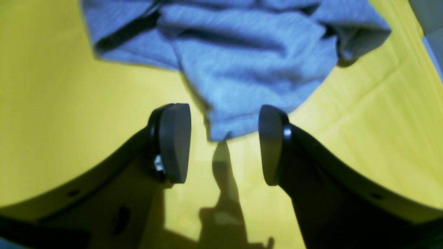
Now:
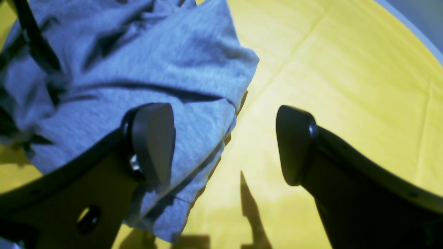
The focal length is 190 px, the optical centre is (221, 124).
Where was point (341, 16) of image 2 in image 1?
[411, 72]
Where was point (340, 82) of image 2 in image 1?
[394, 151]
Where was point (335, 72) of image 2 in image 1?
[392, 137]
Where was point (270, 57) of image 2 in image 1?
[333, 96]
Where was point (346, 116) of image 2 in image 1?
hidden
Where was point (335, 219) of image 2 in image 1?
on the gripper
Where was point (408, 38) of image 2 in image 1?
out of view
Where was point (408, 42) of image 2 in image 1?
out of view
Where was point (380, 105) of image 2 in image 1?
[423, 191]
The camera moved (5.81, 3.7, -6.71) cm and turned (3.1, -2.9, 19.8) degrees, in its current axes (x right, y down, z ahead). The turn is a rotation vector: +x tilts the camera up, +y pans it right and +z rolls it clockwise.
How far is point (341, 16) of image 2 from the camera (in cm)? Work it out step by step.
In image 1: (411, 72)
Lens distortion: small
Without the rotation = (411, 72) rotated by (-3.1, 2.9, -19.8) degrees = (398, 16)
Shift in x = 398 - 341 = 57 px
Pixels from centre = 398 - 221 = 177 px
Depth = (focal length * move right - pixels from centre * move ahead) / shift = (190 * 5.81 - 177 * (-6.71)) / 57 = (1103.9 - (-1187.67)) / 57 = 2291.57 / 57 = 40.2 cm
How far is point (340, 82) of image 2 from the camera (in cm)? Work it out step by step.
In image 1: (394, 151)
Lens distortion: small
Without the rotation = (394, 151) rotated by (-3.1, 2.9, -19.8) degrees = (413, 98)
Shift in x = 413 - 340 = 73 px
Pixels from centre = 413 - 221 = 192 px
Depth = (focal length * move right - pixels from centre * move ahead) / shift = (190 * 5.81 - 192 * (-6.71)) / 73 = (1103.9 - (-1288.32)) / 73 = 2392.22 / 73 = 32.8 cm
